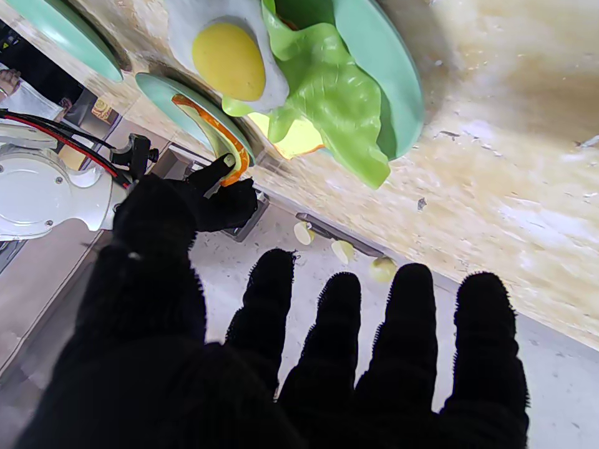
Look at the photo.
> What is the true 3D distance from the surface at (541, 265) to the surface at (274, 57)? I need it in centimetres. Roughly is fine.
28 centimetres
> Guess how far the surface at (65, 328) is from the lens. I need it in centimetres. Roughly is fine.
69 centimetres
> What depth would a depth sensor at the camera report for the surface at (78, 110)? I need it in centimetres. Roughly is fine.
88 centimetres
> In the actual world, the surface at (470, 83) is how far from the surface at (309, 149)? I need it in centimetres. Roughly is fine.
13 centimetres
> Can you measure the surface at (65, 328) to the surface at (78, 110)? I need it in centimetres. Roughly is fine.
56 centimetres
